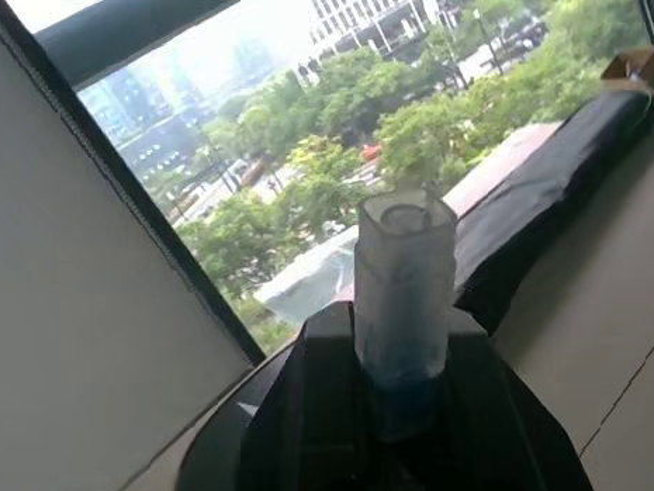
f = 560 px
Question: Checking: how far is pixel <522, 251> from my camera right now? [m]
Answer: 0.414 m

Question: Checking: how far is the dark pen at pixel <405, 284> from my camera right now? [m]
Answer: 0.065 m

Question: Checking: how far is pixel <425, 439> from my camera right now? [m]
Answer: 0.071 m

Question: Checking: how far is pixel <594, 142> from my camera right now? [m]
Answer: 0.469 m

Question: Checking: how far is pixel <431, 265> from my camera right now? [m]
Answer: 0.065 m

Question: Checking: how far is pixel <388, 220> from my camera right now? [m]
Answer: 0.065 m

